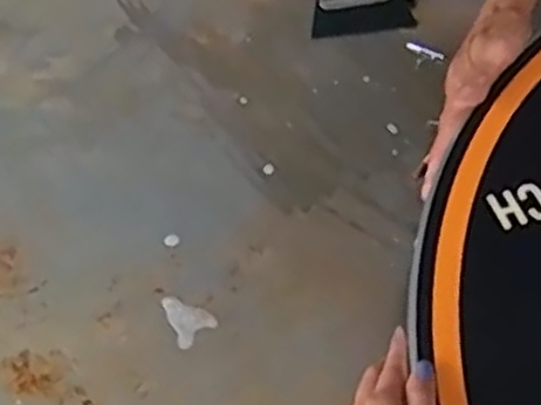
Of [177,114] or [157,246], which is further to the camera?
[177,114]

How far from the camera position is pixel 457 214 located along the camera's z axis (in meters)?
0.633

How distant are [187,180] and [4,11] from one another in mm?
361

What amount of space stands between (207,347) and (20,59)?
0.426m

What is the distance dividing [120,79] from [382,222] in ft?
1.112

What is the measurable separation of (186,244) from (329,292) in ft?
0.488

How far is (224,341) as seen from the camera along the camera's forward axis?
75.5cm

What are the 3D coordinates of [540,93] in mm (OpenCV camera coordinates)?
(227, -92, 701)

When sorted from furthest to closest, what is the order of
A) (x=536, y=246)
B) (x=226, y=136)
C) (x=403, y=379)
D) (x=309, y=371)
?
(x=226, y=136) > (x=309, y=371) > (x=536, y=246) > (x=403, y=379)

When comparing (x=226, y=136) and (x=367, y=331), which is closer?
(x=367, y=331)

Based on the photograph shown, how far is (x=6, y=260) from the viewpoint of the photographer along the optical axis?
80.3cm

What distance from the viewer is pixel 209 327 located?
76.2 centimetres

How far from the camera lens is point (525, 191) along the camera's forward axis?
64.4 cm

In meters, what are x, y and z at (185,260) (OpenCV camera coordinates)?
(-0.082, 0.055, 0.801)

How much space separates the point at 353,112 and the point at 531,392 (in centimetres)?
41.5

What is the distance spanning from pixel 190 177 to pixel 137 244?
0.091 m

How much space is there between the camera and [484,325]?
0.574 m

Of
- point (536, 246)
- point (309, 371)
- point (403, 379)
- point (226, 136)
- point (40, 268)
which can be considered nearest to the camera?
point (403, 379)

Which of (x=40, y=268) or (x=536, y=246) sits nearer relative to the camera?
(x=536, y=246)

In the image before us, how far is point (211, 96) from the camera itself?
923 millimetres

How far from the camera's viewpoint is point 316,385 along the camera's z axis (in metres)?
0.716

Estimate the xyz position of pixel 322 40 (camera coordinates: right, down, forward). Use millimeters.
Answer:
(61, -191, 971)

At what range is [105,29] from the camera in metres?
0.973
